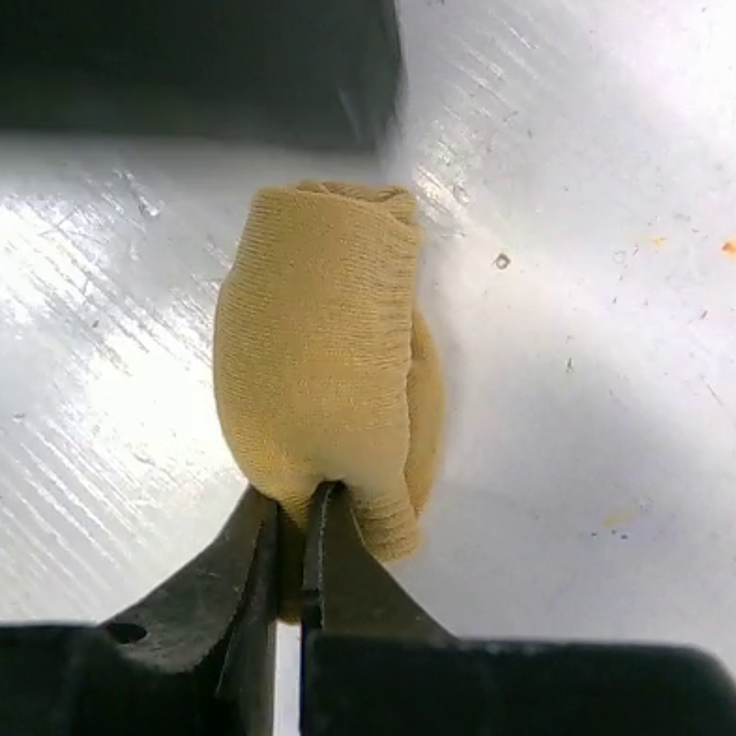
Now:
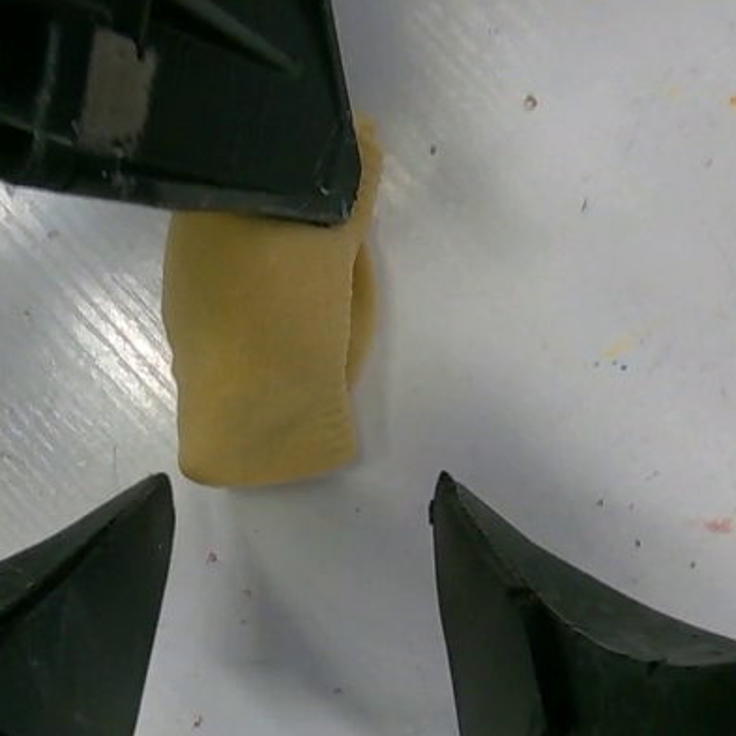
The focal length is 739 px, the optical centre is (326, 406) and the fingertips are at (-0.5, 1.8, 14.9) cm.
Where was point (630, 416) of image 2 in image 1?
[634, 588]
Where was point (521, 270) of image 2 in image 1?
[504, 437]
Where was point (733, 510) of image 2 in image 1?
out of view
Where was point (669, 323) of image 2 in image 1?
[672, 487]
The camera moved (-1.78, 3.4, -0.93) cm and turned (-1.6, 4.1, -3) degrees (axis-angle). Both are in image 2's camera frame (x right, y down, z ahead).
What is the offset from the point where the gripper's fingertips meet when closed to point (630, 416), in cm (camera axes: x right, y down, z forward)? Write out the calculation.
In image 1: (634, 588)
Lens distortion: small
Corrected for the turn = (634, 588) rotated by (1.6, -4.1, 3) degrees = (563, 576)
Shift in y = 576 - 416 = 160 px
Pixels from centre = 576 - 406 = 170 px
Depth = (focal length * move down - pixels from centre * move ahead) / shift = (739 * 3.4 - 170 * (-0.93)) / 160 = (2512.6 - (-158.1)) / 160 = 2670.7 / 160 = 16.7 cm
Right of the camera = (x - centre x) * depth / focal length = (630 - 326) * 16.7 / 739 = 6.9 cm
Down from the camera = (y - centre y) * depth / focal length = (416 - 406) * 16.7 / 739 = 0.2 cm
Offset = (right, down, depth) - fingertips = (6.9, 0.2, 16.7) - (-0.5, 1.8, 14.9) = (7.4, -1.6, 1.8) cm
Would the fingertips close on that exact spot? no
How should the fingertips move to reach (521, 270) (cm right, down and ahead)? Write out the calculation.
In image 1: (504, 437)
Lens distortion: small
Corrected for the turn = (504, 437) rotated by (1.6, -4.1, 3) degrees = (447, 424)
Shift in y = 424 - 270 = 154 px
Pixels from centre = 424 - 406 = 18 px
Depth = (focal length * move down - pixels from centre * move ahead) / shift = (739 * 3.4 - 18 * (-0.93)) / 154 = (2512.6 - (-16.74)) / 154 = 2529.34 / 154 = 16.4 cm
Right of the camera = (x - centre x) * depth / focal length = (521 - 326) * 16.4 / 739 = 4.3 cm
Down from the camera = (y - centre y) * depth / focal length = (270 - 406) * 16.4 / 739 = -3.0 cm
Offset = (right, down, depth) - fingertips = (4.3, -3.0, 16.4) - (-0.5, 1.8, 14.9) = (4.8, -4.8, 1.5) cm
Would the fingertips close on that exact spot? no
